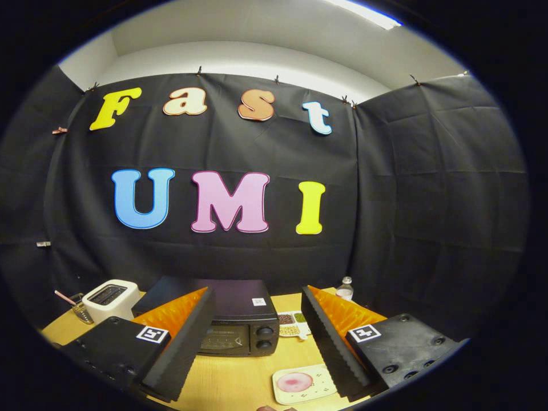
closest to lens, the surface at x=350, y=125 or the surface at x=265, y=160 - the surface at x=265, y=160
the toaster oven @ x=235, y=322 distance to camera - 30.3 centimetres
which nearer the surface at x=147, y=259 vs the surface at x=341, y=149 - the surface at x=147, y=259
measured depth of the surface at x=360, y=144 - 110.6 centimetres
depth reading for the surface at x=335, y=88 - 120.9 centimetres
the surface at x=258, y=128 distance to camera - 91.1 centimetres
